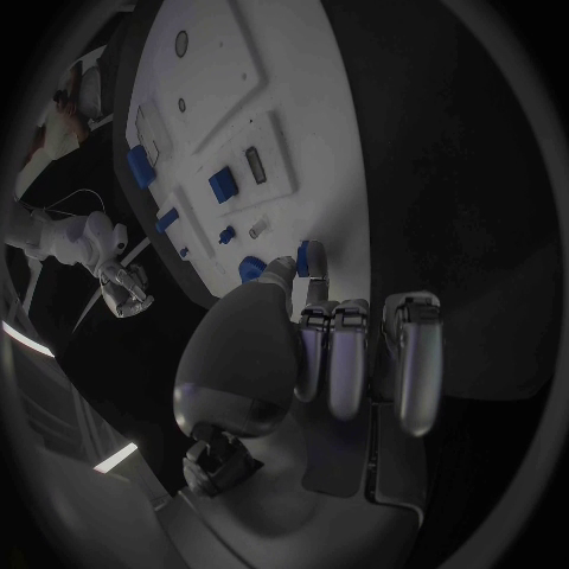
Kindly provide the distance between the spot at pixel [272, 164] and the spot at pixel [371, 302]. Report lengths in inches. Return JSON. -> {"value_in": 5.6}
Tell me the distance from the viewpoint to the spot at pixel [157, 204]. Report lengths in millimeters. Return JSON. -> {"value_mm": 280}
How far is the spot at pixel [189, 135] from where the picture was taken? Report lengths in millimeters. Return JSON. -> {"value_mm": 121}
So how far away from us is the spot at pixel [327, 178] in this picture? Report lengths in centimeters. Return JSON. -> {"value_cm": 10.3}
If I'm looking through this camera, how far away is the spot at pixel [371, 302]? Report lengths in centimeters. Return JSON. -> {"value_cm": 15.7}
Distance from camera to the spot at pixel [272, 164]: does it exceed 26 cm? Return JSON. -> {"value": false}
